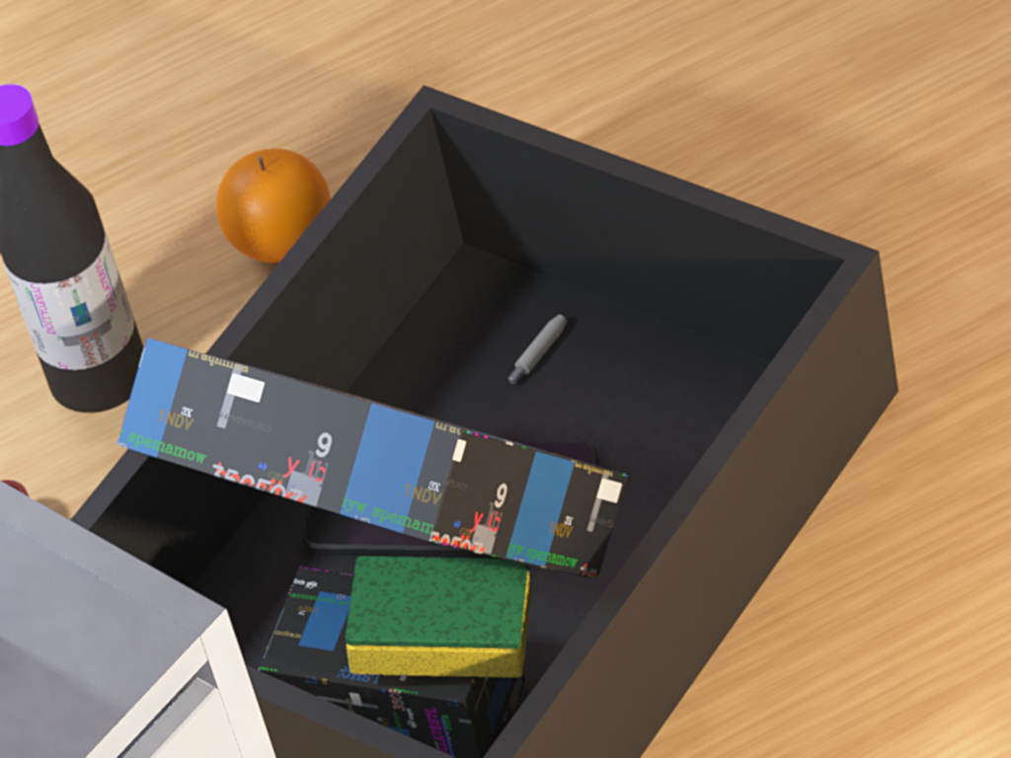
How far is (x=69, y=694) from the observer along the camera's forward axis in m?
1.881

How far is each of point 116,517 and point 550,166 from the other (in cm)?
32.6

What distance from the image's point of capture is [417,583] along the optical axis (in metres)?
2.400

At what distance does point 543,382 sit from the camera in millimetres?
2620

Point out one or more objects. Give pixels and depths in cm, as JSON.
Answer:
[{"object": "sponge", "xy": [438, 617], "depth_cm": 238.2}, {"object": "box", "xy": [372, 461], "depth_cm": 229.3}]

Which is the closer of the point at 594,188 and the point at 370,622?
the point at 370,622

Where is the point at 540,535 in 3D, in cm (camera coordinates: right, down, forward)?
(1.8, 8.0, 235.2)

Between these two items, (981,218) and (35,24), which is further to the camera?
(35,24)

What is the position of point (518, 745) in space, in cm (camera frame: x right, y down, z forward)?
(0.7, 18.5, 231.4)

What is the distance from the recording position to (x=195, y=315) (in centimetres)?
269.9

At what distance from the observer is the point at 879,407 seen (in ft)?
8.408

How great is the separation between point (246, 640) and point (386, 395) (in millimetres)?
183

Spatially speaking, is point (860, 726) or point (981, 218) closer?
point (860, 726)

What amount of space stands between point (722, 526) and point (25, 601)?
60.7cm

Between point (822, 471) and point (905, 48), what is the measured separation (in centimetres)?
34.0

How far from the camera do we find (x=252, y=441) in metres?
2.332

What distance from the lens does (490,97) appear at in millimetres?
2776

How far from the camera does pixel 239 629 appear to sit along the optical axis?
8.332 ft
